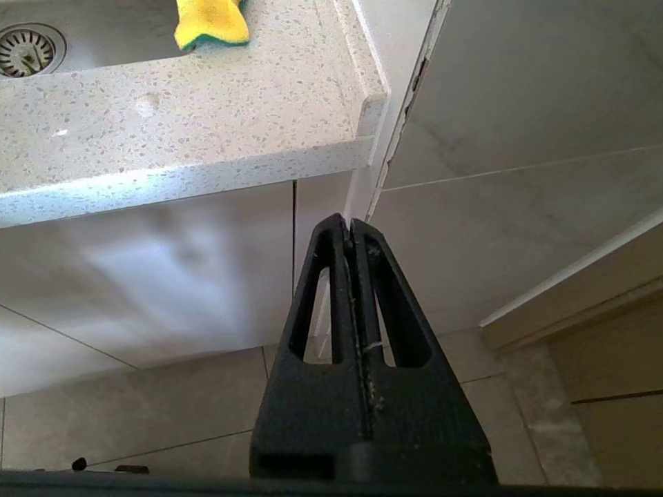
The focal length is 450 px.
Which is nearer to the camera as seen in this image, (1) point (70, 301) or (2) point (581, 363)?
(1) point (70, 301)

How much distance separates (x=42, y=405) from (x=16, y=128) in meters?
0.925

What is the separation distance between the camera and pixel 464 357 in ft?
3.530

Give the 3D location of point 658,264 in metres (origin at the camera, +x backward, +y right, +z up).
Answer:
(-0.584, 0.415, -0.021)

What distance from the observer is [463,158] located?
340 millimetres

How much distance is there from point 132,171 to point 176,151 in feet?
0.096

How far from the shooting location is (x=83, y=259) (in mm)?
424

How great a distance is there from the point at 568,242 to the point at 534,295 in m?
0.261

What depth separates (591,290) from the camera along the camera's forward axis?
2.316 ft

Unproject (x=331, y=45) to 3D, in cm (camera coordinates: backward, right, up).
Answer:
(-31.5, -0.1, 14.4)

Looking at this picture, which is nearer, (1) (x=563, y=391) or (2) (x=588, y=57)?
(2) (x=588, y=57)

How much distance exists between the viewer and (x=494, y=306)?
89.4cm

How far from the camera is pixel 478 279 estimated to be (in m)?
0.683

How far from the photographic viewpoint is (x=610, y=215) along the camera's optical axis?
1.755 ft

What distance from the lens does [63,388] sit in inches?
38.24

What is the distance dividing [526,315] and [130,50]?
0.826 metres

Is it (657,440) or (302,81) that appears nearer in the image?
(302,81)
